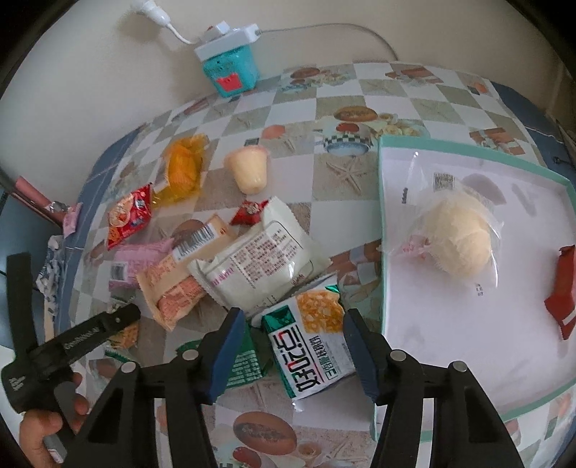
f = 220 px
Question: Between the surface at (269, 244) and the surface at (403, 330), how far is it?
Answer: 4.3 in.

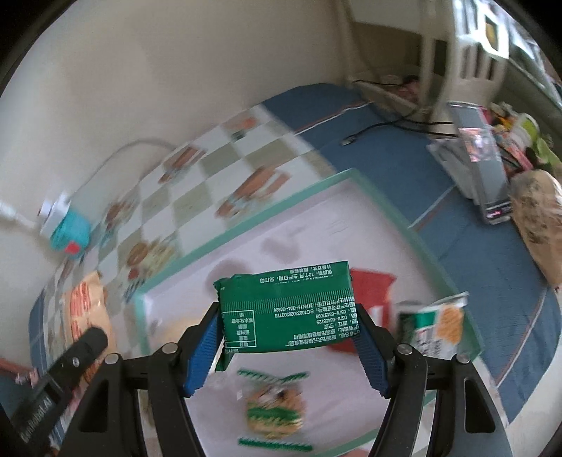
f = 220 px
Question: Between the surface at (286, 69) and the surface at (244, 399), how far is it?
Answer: 22.1 in.

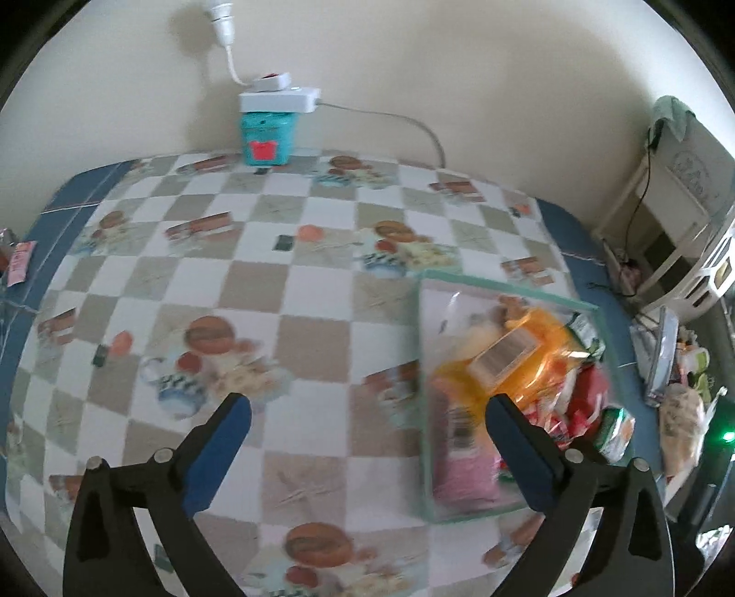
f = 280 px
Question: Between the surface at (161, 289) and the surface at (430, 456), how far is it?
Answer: 11.8 in.

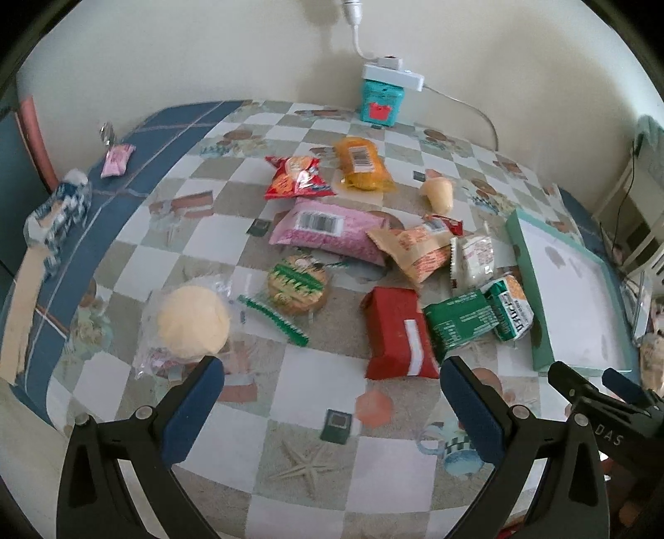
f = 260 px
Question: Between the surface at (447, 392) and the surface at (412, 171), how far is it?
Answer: 13.2 in.

